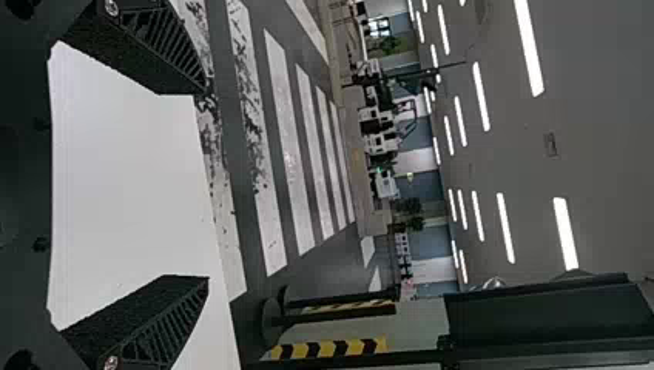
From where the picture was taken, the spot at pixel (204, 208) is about 0.580m away.
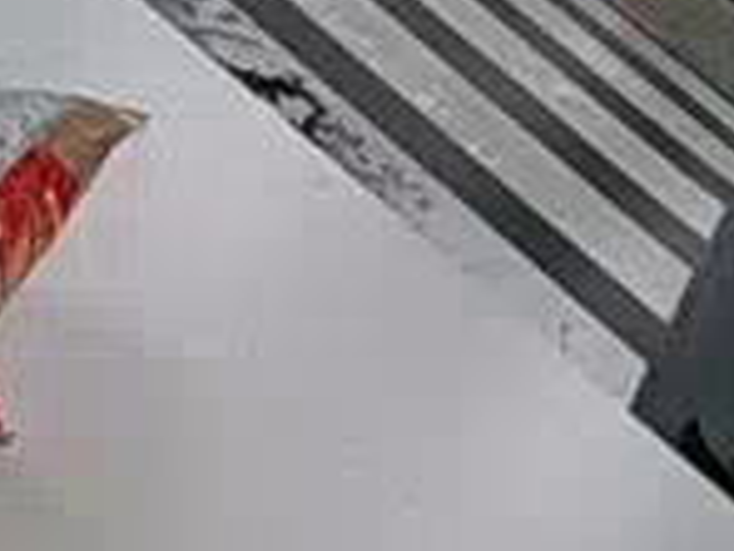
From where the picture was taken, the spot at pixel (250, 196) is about 0.561m away.
